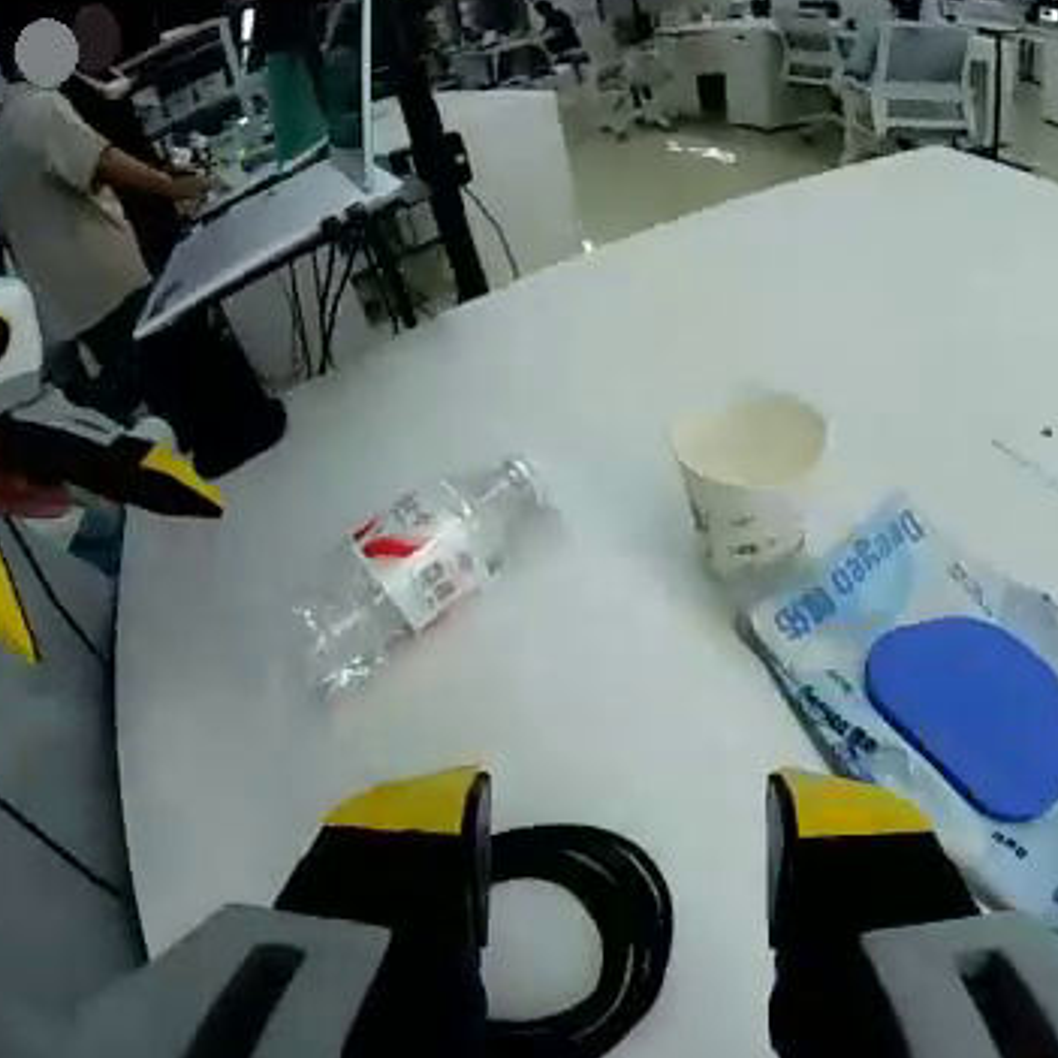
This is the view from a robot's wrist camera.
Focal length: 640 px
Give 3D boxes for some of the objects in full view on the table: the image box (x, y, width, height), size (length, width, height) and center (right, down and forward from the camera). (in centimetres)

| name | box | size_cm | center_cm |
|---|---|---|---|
| white paper cup | [669, 395, 160, 181] | [6.5, 5.4, 7.7] | [10.4, -0.9, 28.0] |
| clear plastic bottle | [295, 458, 254, 232] | [15.5, 4.3, 5.4] | [-5.3, 2.6, 32.2] |

